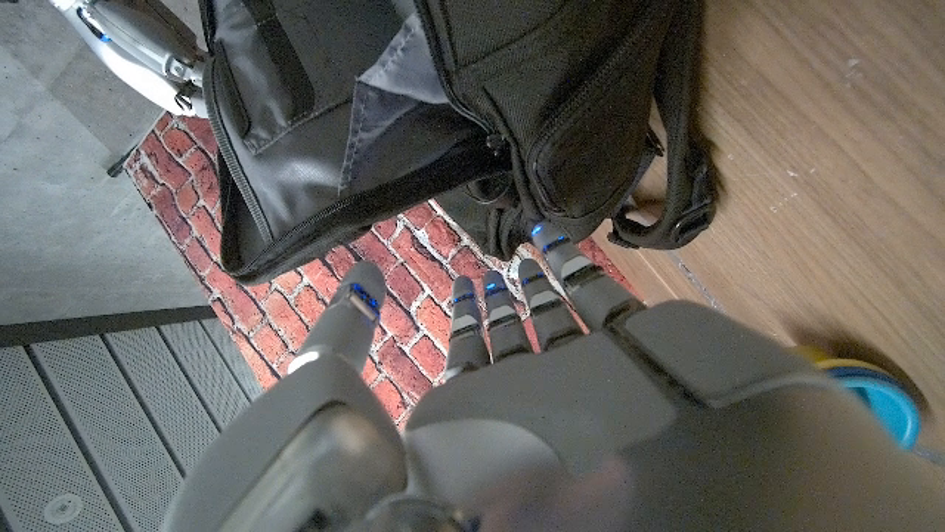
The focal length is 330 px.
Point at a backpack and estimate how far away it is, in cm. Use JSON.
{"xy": [392, 104], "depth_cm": 18.3}
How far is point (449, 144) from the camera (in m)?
0.202
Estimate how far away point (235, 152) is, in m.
0.196
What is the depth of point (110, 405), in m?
1.164
